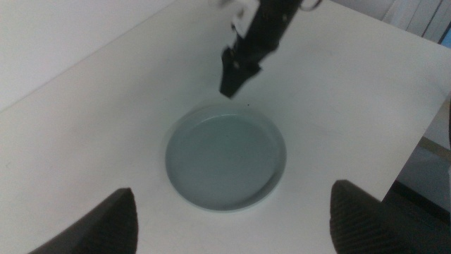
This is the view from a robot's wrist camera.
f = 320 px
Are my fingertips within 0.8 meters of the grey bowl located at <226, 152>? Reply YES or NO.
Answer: YES
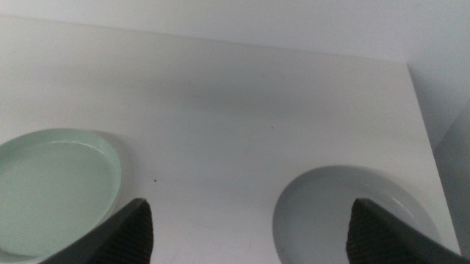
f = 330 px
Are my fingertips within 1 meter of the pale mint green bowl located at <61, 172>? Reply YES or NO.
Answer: YES
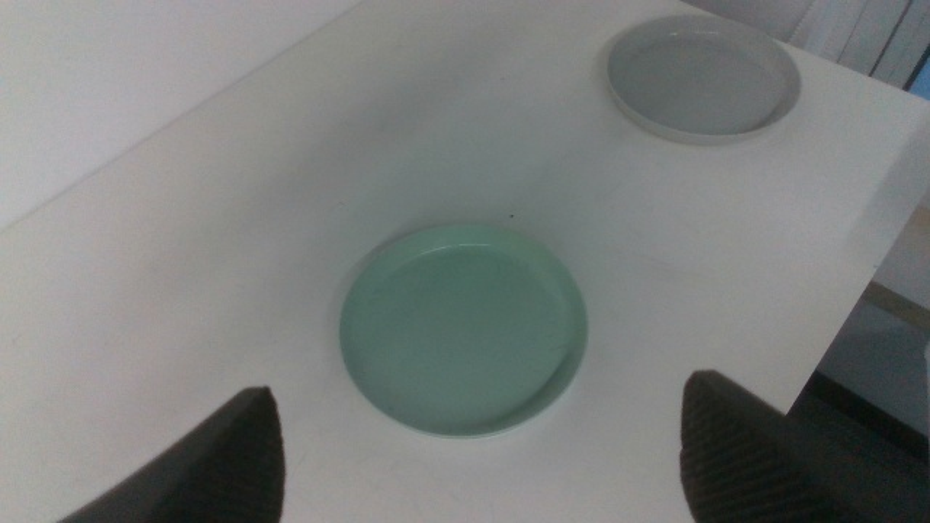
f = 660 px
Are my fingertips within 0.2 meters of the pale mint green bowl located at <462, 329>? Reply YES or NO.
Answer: NO
